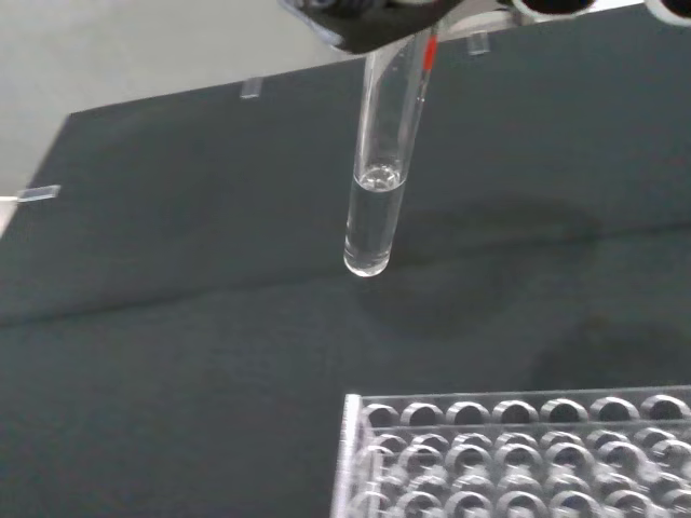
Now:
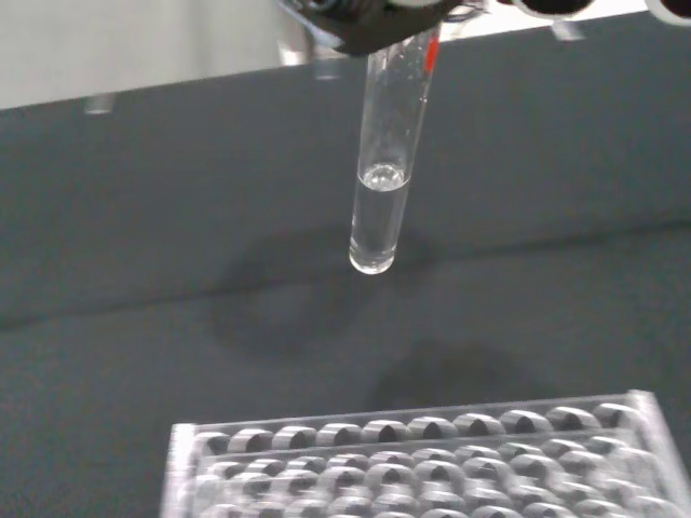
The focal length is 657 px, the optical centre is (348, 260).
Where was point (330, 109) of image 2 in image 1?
[474, 81]
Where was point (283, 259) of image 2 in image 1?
[432, 235]
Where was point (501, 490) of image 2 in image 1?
[680, 474]
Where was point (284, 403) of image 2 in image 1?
[441, 378]
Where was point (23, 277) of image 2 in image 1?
[186, 254]
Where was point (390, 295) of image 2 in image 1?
[548, 271]
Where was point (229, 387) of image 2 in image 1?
[385, 361]
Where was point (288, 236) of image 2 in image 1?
[436, 212]
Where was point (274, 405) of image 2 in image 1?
[431, 380]
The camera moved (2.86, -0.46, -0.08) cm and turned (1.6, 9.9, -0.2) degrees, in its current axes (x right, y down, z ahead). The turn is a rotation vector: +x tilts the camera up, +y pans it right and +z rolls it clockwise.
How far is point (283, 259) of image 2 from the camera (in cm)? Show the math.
Same point in image 1: (432, 235)
Lens distortion: small
With the camera's turn undone = (432, 235) rotated by (-1.6, -9.9, 0.2) degrees = (318, 254)
Parallax in x = 318 - 283 = 35 px
Pixels from centre = 318 - 348 = -30 px
Depth = (focal length * move right - pixels from centre * move ahead) / parallax = (657 * 2.86 - (-30) * (-0.08)) / 35 = (1879.02 - 2.4) / 35 = 1876.62 / 35 = 53.6 cm
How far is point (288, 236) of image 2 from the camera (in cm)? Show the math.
Same point in image 1: (436, 212)
Lens distortion: small
With the camera's turn undone = (436, 212) rotated by (-1.6, -9.9, 0.2) degrees = (322, 231)
Parallax in x = 322 - 288 = 34 px
Pixels from centre = 322 - 348 = -26 px
Depth = (focal length * move right - pixels from centre * move ahead) / parallax = (657 * 2.86 - (-26) * (-0.08)) / 34 = (1879.02 - 2.08) / 34 = 1876.94 / 34 = 55.2 cm
